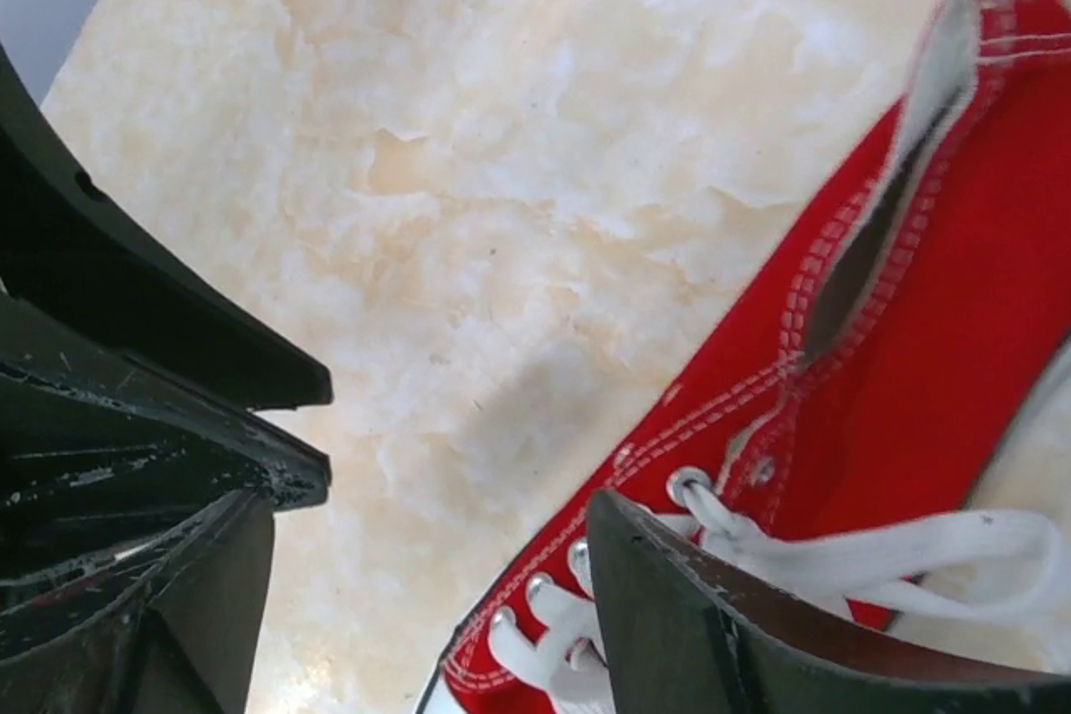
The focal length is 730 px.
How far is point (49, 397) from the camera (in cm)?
14.6
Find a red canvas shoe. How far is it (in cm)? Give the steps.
Pixel: (805, 457)
Opposite edges: (688, 365), (1014, 618)
Apparent size = √((1014 - 688)² + (618 - 365)²) = 413 px
Physical size ≈ 9.9 cm
Distance = focal length × physical size / apparent size = 730 × 9.9 / 413 = 17.5 cm
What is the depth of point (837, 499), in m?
0.17
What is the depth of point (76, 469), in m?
0.16
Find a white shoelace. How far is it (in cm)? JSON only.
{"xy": [840, 567], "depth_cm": 14.9}
